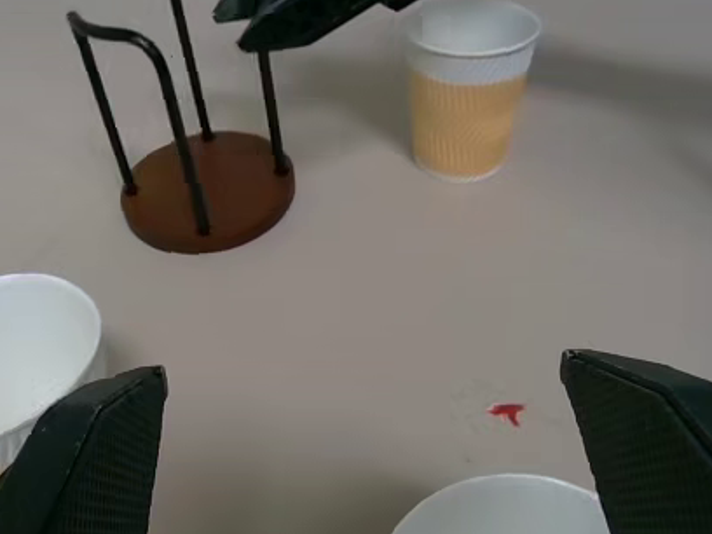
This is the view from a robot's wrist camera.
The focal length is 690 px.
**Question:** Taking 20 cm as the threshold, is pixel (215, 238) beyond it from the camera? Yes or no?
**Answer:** yes

